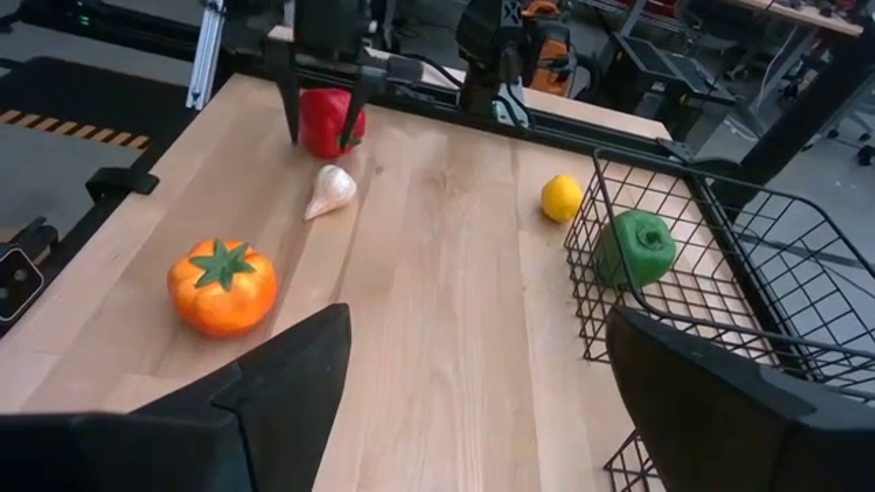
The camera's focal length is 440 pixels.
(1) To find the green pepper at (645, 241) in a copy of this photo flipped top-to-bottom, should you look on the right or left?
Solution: right
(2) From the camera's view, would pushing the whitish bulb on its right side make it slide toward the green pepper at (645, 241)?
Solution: no
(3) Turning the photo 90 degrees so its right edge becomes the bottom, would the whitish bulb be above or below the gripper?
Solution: above
